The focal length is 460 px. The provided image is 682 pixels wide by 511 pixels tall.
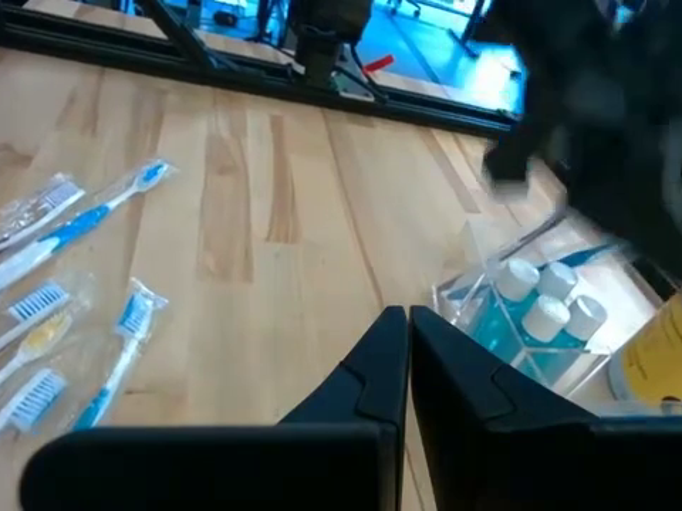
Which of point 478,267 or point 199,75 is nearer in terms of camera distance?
point 478,267

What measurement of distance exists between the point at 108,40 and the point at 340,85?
27.9 centimetres

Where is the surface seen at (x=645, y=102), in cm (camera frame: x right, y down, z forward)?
(14.5, -7.3, 20.9)

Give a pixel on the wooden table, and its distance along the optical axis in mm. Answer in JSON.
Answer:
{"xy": [274, 185], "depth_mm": 460}

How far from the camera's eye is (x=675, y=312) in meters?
0.326

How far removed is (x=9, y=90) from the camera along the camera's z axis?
45.6 cm

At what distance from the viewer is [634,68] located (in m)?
0.211

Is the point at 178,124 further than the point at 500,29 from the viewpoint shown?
Yes

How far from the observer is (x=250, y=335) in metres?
0.324

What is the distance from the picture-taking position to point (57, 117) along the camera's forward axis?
44.7 centimetres

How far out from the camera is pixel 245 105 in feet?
1.840

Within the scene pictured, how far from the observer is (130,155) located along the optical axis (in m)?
0.433

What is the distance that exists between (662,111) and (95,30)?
598mm

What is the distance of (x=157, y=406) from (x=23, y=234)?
0.162 metres

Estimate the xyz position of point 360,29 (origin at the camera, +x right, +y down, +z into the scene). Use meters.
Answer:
(0.024, -0.281, 0.570)

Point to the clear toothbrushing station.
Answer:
(523, 320)

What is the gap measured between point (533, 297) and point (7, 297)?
0.331 m

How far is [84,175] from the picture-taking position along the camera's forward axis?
397 millimetres

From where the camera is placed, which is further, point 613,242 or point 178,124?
point 178,124
